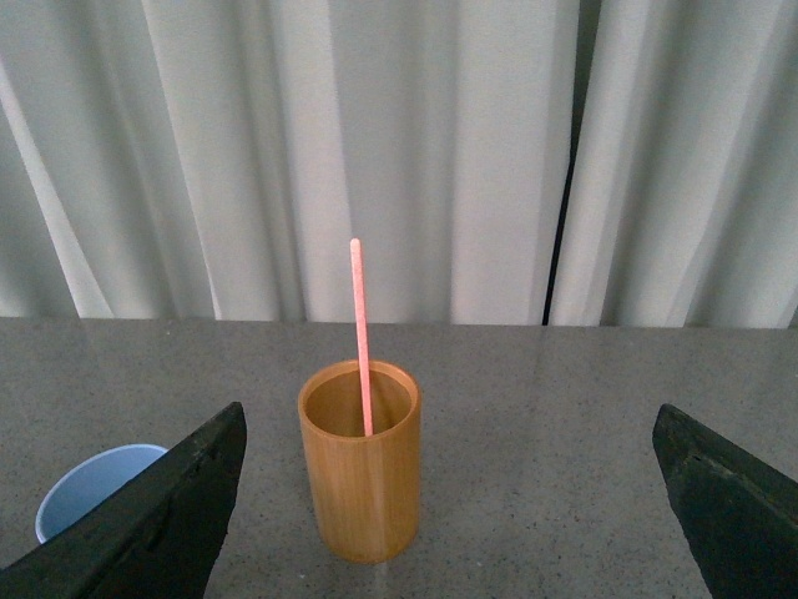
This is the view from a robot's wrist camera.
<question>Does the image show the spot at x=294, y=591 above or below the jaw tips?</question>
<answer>below</answer>
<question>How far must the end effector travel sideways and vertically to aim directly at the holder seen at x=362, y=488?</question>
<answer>3.2 cm left, then 19.1 cm down</answer>
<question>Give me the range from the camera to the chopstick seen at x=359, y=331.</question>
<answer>35.2 cm</answer>
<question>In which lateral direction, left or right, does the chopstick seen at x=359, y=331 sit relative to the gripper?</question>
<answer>left</answer>
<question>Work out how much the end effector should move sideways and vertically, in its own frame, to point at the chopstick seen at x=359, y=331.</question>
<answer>3.7 cm left, then 12.2 cm down</answer>
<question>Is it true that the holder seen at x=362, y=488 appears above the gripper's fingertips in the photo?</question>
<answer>no</answer>
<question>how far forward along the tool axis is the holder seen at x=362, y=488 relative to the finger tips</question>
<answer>14.0 cm</answer>
